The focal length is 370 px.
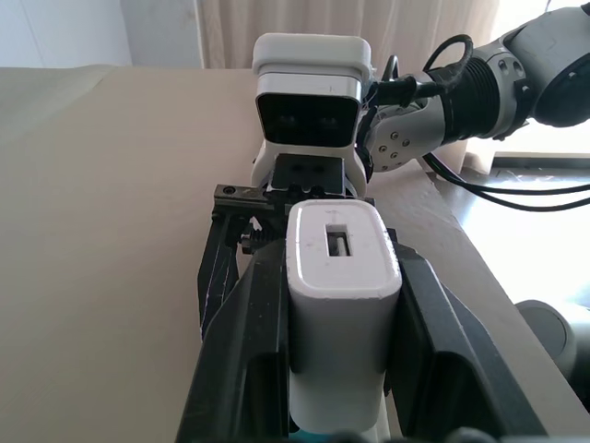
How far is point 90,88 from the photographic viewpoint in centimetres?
50.8

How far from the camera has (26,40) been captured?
0.898 m

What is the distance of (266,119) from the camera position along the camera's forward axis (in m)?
0.160

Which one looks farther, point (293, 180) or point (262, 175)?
point (262, 175)

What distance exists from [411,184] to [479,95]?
0.277 ft

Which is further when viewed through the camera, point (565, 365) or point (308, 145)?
point (565, 365)

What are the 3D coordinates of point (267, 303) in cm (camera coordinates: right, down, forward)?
(-0.5, 1.5, 6.9)

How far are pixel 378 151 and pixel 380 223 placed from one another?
0.635 feet

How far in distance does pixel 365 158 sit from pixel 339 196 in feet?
0.268

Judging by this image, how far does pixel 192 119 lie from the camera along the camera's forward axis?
41.4 cm

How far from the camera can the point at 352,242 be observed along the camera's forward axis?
0.079m

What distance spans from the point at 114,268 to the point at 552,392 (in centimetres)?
23.2

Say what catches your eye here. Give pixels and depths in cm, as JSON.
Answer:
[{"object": "white charger", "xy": [339, 277], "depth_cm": 7.1}]

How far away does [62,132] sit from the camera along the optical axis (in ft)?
1.239

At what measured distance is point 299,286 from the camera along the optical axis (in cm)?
6.9

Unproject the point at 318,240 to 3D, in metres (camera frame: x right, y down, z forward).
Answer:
(0.005, 0.004, 0.079)

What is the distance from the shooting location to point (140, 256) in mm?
224

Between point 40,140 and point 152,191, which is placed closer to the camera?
point 152,191
